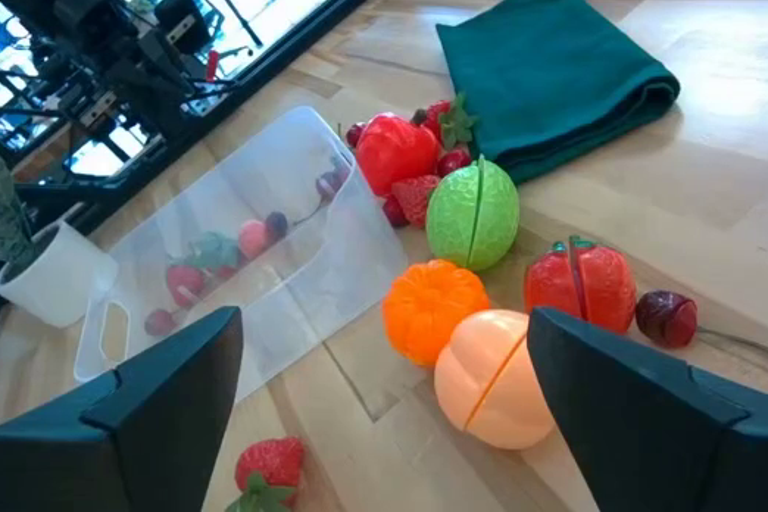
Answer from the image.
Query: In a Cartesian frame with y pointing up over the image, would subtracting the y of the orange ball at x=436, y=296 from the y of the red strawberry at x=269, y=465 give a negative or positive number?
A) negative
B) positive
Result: A
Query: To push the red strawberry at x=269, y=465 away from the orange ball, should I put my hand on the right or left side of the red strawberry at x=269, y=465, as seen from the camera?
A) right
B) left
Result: A
